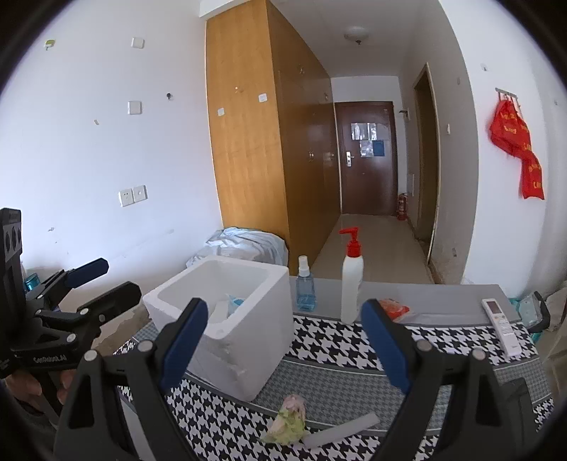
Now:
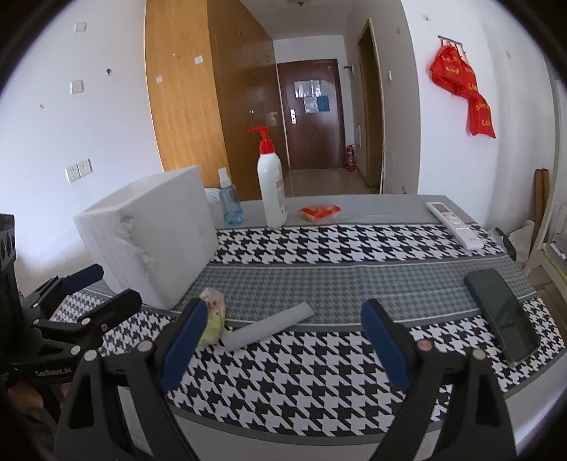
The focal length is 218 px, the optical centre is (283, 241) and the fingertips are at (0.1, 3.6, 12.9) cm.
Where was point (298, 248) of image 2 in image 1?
[369, 351]
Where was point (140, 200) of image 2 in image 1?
[240, 325]
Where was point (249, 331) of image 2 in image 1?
[325, 434]
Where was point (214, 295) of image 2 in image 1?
[298, 403]
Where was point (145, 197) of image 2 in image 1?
[244, 321]
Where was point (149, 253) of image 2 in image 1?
[241, 367]
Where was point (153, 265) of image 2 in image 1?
[242, 375]
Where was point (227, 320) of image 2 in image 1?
[306, 421]
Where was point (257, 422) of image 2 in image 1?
out of view
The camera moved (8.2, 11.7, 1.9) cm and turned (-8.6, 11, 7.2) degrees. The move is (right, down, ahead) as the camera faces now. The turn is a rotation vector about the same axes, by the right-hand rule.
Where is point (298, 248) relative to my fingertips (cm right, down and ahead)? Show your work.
In image 1: (369, 351)
Lens distortion: too large to triangulate
Estimated depth: about 36.7 cm
Right of the camera = (x - centre x) * depth / focal length = (298 - 283) * 36.7 / 218 = 2.5 cm
Down from the camera = (y - centre y) * depth / focal length = (248 - 241) * 36.7 / 218 = 1.2 cm
Offset = (right, down, depth) - fingertips = (2.5, 1.2, 36.7) - (0.1, 3.6, 12.9) = (2.4, -2.4, 23.8) cm
Would the fingertips close on that exact spot? no
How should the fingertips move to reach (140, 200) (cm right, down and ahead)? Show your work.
In image 1: (240, 325)
Lens distortion: too large to triangulate
Estimated depth: about 21.0 cm
Right of the camera: about -16.6 cm
Down from the camera: about -4.8 cm
Offset = (right, down, depth) - fingertips = (-16.6, -4.8, 21.0) - (0.1, 3.6, 12.9) = (-16.7, -8.4, 8.1) cm
Would the fingertips close on that exact spot? no
